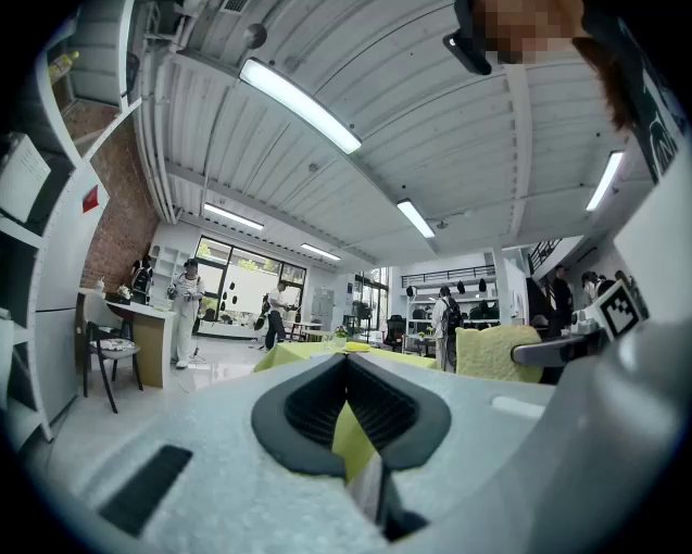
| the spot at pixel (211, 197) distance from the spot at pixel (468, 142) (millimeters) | 4321 |
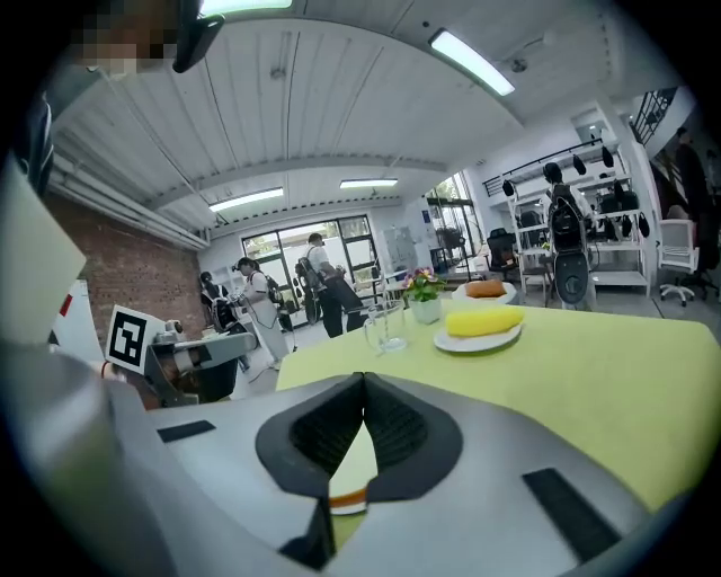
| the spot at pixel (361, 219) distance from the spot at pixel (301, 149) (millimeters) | 2654 |
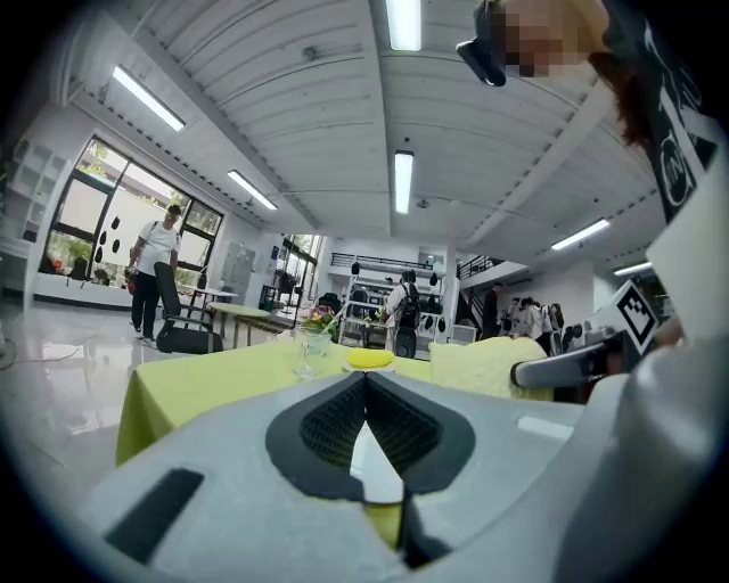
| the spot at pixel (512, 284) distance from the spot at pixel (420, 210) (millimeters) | 3753 |
